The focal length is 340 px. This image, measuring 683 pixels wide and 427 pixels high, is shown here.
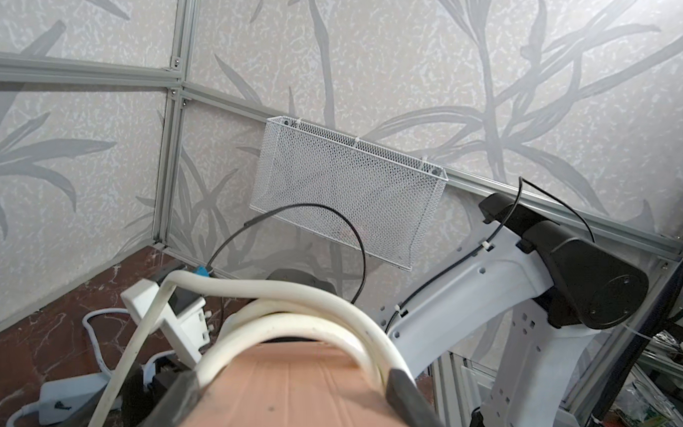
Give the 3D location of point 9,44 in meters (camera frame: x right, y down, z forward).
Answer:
(-0.455, -0.217, 0.391)

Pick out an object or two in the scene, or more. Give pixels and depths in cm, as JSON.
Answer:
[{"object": "white adapter", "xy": [70, 394], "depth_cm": 40.0}]

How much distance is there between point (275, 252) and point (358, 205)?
0.251 metres

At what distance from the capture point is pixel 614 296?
12.96 inches

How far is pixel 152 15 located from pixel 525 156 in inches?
30.60

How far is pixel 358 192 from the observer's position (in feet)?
2.414

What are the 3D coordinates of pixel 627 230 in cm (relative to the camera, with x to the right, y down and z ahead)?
(49.7, 2.5, 67.8)

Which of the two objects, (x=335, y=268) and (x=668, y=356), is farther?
(x=668, y=356)

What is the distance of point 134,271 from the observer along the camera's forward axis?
0.692 meters

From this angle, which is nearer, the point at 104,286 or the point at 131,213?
the point at 104,286

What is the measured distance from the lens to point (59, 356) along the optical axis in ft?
1.555

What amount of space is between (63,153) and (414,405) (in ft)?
2.256

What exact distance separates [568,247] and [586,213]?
478 millimetres

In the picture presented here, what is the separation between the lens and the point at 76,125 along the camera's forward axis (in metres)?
0.531

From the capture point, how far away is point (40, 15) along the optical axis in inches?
16.36

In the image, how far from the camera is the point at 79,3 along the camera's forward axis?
18.38 inches

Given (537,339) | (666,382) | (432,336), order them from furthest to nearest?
1. (666,382)
2. (537,339)
3. (432,336)

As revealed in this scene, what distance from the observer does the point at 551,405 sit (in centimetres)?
41.7
